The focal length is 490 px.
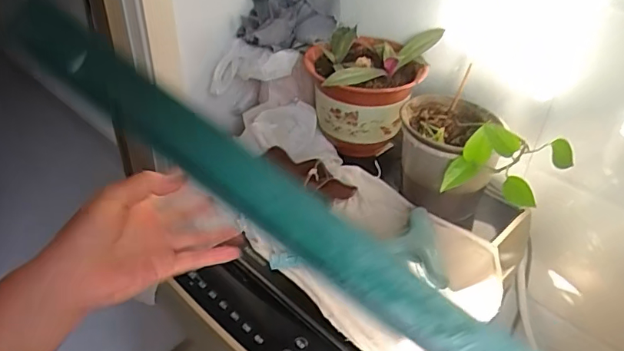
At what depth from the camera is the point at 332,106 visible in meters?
0.884

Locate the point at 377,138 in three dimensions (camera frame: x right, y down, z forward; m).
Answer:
(0.123, -0.069, 0.930)

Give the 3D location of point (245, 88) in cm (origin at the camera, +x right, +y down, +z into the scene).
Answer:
(-14.4, -18.8, 107.1)

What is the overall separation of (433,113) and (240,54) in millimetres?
418

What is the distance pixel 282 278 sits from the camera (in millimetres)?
754

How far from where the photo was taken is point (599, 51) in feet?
2.561

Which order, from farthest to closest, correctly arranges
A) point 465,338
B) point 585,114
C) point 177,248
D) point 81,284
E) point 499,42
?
1. point 499,42
2. point 585,114
3. point 177,248
4. point 81,284
5. point 465,338

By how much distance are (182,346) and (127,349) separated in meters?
0.177

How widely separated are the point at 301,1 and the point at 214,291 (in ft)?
1.968

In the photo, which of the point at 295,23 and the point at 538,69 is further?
the point at 538,69

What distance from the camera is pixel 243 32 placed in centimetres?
99.4

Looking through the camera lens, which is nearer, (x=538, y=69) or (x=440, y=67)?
(x=440, y=67)

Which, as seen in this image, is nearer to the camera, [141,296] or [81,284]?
[81,284]

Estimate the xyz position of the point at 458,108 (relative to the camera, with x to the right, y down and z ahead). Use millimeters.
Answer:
(252, -115, 860)

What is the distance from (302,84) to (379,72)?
8.02 inches

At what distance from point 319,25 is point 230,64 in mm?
199

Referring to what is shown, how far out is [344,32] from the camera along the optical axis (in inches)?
38.43

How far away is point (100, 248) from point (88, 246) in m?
0.012

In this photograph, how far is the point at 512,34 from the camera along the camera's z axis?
3.869ft

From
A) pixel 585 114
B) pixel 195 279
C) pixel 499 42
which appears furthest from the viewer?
pixel 499 42

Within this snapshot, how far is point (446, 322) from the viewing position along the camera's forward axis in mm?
153

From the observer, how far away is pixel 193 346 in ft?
4.965

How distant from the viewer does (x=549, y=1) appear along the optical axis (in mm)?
1104
